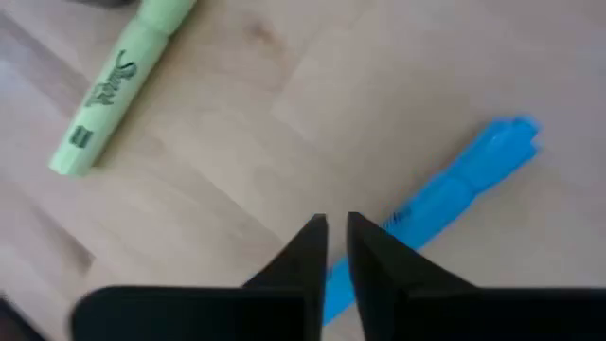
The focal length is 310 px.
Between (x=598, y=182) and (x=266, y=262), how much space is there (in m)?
0.151

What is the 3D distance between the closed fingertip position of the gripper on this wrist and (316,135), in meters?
0.049

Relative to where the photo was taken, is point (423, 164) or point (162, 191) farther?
point (162, 191)

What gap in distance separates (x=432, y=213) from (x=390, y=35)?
0.075 meters

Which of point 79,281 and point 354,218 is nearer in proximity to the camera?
point 354,218

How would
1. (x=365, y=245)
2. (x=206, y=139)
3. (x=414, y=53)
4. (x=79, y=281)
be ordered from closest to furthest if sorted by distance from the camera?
(x=365, y=245) → (x=414, y=53) → (x=206, y=139) → (x=79, y=281)

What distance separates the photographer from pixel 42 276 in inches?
8.81

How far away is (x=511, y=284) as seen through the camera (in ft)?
0.440

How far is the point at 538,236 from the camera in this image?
0.127 metres

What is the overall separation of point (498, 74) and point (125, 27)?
17.8 cm

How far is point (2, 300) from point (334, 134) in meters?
0.294

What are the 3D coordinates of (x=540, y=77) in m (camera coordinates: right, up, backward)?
(0.090, 0.036, -0.115)

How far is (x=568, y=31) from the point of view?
10.9 centimetres

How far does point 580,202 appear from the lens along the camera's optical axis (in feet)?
0.395

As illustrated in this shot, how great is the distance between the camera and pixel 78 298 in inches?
8.60

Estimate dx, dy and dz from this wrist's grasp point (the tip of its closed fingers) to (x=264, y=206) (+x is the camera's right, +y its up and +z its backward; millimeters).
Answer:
(-31, 0, -51)

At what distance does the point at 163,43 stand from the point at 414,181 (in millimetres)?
136

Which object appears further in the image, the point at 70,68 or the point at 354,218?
the point at 70,68

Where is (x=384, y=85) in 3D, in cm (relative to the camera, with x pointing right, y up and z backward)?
(3.5, 3.7, -13.1)

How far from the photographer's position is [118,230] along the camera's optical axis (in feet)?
0.630

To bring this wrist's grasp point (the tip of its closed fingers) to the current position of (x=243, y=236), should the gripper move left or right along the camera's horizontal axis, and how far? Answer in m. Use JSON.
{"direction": "left", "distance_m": 0.044}

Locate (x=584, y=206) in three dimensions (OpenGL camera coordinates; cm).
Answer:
(11.2, -1.4, -12.0)

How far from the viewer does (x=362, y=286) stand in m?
0.084

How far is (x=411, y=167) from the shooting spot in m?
0.135

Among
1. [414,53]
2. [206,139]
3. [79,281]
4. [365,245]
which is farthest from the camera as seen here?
[79,281]

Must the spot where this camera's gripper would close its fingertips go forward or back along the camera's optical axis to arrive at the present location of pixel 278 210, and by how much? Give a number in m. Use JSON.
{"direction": "forward", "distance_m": 0.049}

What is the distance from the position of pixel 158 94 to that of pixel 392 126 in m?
0.121
